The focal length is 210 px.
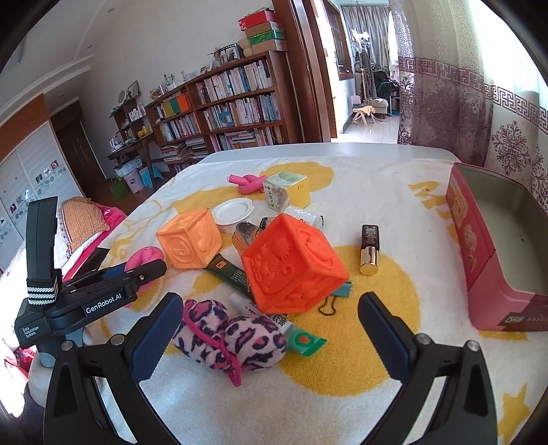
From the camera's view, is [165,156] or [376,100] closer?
[165,156]

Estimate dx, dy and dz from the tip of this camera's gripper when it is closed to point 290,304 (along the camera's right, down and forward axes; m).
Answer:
(0.014, 0.015, 0.016)

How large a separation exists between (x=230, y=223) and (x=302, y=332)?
0.576 feet

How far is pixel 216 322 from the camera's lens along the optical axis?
0.141m

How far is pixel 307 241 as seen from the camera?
14.1cm

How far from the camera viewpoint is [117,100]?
2.040 metres

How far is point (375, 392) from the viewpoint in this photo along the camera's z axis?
0.341 ft

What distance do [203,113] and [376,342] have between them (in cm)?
193.3

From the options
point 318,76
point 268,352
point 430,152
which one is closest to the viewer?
point 268,352

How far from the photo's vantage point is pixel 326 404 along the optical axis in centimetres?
10.8

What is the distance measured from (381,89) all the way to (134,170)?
4.484m

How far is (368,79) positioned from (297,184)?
12.772 feet

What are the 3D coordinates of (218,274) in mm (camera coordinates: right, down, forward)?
(-55, 43, 219)

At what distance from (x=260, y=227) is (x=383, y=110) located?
3.962 metres

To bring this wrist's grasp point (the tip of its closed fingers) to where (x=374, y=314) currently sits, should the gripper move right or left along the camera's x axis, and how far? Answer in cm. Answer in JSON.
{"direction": "right", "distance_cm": 4.7}

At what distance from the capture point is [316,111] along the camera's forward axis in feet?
4.268

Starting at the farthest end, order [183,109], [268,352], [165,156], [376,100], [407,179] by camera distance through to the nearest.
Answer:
[376,100] > [165,156] > [183,109] > [407,179] > [268,352]

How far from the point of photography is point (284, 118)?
1.246m

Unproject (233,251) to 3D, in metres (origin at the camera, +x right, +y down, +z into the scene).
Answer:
(-0.045, 0.022, 0.262)

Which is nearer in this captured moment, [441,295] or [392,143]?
[441,295]

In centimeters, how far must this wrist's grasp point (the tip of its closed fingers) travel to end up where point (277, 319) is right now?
3.9

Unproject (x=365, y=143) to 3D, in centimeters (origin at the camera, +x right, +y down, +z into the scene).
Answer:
(25.7, -24.2, 48.7)

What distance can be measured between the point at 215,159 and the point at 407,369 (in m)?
0.686

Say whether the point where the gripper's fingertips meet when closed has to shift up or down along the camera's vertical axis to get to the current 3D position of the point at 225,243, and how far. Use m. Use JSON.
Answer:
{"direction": "up", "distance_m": 0.023}

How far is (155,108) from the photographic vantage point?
174.9 centimetres

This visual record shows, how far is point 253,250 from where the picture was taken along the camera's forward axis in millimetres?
162
